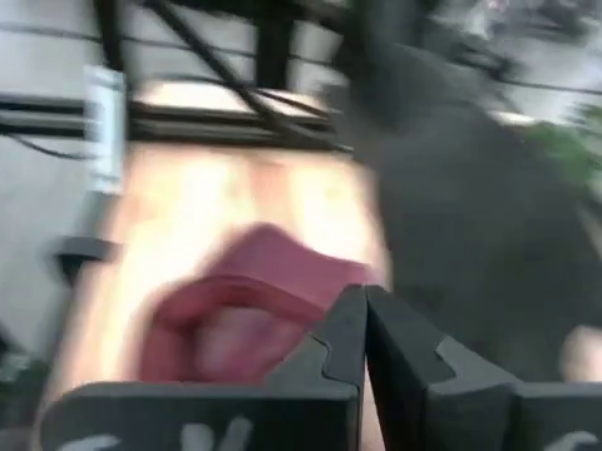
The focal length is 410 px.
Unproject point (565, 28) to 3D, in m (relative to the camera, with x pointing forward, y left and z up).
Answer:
(3.719, -2.523, 1.889)

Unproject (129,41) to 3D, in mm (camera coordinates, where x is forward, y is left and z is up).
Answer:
(498, 204, 220)

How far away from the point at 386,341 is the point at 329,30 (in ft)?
0.687

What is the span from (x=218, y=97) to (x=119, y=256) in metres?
0.343

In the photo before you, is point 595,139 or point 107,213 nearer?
point 107,213

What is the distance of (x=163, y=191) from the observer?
0.527 meters

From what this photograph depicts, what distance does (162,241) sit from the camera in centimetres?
46.9

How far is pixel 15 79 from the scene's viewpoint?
2147 millimetres

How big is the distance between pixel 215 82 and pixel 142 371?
21.14 inches

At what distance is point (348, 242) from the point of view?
19.96 inches

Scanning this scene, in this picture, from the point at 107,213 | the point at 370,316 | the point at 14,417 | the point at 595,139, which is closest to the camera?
the point at 370,316

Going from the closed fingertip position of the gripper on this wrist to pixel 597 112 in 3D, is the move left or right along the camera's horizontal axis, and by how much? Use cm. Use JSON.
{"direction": "right", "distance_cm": 43.8}

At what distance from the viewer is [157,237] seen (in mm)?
473

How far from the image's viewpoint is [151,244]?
463 millimetres

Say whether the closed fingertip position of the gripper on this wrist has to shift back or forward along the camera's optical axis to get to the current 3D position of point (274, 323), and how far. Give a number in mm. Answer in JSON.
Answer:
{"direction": "forward", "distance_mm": 301}

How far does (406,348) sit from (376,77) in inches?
7.50

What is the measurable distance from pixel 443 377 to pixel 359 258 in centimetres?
43.6

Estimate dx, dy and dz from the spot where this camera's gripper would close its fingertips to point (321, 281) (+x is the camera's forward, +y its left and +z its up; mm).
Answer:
(335, -6, -42)

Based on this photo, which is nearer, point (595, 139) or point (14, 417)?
point (14, 417)

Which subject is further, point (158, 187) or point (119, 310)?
point (158, 187)

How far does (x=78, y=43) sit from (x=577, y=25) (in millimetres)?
4211

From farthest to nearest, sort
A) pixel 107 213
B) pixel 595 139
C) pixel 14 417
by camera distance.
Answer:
pixel 595 139, pixel 107 213, pixel 14 417

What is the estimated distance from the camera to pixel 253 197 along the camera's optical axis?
54.1 cm

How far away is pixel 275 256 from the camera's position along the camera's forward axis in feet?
1.486

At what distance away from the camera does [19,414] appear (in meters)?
0.302

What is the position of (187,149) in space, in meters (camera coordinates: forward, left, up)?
(0.592, 0.161, 0.108)

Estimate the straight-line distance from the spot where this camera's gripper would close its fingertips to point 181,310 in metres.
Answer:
0.289
